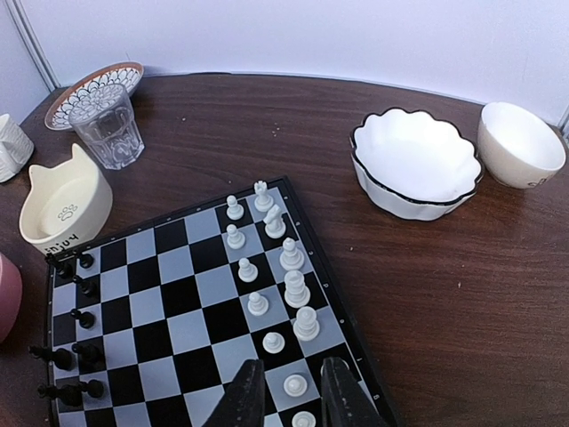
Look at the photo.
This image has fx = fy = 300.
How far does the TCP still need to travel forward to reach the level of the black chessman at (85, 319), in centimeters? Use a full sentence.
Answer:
The axial distance from the jaws to the black chessman at (85, 319) is 9.3 cm.
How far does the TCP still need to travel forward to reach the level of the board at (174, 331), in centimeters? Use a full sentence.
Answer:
The axial distance from the jaws to the board at (174, 331) is 9.6 cm.
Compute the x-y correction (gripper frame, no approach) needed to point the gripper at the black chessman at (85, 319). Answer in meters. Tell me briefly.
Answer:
Move 0.180 m to the left and 0.085 m down.
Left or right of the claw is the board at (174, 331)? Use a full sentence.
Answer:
Horizontally, the board at (174, 331) is offset from the gripper to the left.
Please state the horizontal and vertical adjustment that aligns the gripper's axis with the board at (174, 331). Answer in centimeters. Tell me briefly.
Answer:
Go 9.2 cm to the left and 8.6 cm down.
